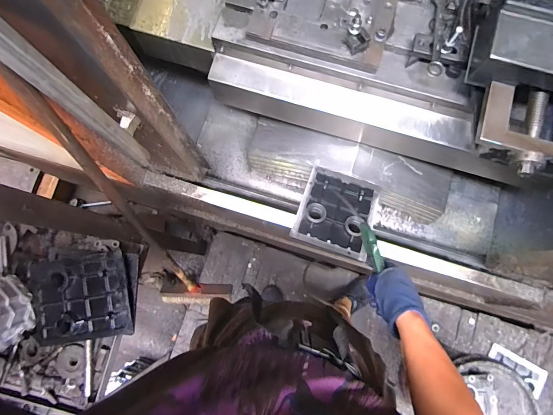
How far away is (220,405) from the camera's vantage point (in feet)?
0.914

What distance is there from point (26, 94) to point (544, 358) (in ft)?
5.551

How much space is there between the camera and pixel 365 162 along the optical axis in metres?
0.993

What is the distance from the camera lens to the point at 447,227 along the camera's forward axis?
1133 millimetres

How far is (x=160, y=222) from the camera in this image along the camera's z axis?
4.638 feet

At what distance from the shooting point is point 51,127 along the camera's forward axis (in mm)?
517

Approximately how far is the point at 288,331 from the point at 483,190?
100.6cm

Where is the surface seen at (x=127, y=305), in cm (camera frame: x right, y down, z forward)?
(-37.2, 24.5, 83.4)

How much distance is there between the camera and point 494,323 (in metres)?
1.283

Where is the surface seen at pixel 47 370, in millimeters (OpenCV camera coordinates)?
(-597, 424, 870)

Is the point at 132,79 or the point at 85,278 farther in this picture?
the point at 85,278

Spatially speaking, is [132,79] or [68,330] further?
[68,330]

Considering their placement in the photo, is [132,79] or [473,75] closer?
[132,79]

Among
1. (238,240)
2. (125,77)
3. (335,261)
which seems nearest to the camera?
(125,77)

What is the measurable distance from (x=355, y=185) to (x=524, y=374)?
97.5cm

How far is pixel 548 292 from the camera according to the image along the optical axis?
850mm

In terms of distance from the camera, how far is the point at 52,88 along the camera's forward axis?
1.332 ft

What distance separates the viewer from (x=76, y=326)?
32.66 inches

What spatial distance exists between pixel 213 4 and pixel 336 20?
341mm

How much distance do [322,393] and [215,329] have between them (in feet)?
0.844

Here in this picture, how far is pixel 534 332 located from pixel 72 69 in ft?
5.375

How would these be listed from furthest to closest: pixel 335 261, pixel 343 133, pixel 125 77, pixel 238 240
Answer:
pixel 238 240 → pixel 335 261 → pixel 343 133 → pixel 125 77

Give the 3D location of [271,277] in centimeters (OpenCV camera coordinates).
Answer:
(-2.1, 28.2, 135.6)
